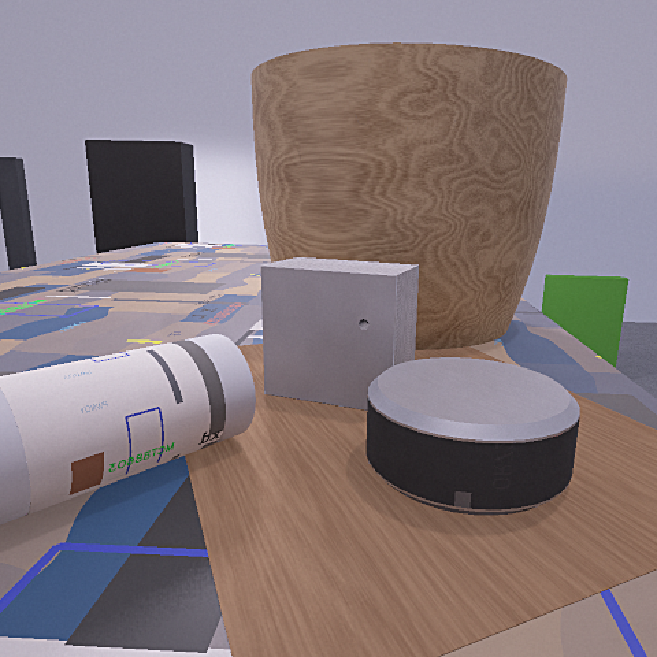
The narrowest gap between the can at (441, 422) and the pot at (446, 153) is 113 mm.
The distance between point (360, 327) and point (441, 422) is 95 mm.
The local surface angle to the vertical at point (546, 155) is 4 degrees.
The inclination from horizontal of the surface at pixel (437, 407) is 0 degrees.
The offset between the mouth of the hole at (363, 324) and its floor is 11 mm.
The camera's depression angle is 14 degrees.
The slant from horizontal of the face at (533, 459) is 90 degrees.
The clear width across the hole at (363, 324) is 5 mm.
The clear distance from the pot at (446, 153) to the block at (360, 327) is 49 mm.
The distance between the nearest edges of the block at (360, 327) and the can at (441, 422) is 14 mm.
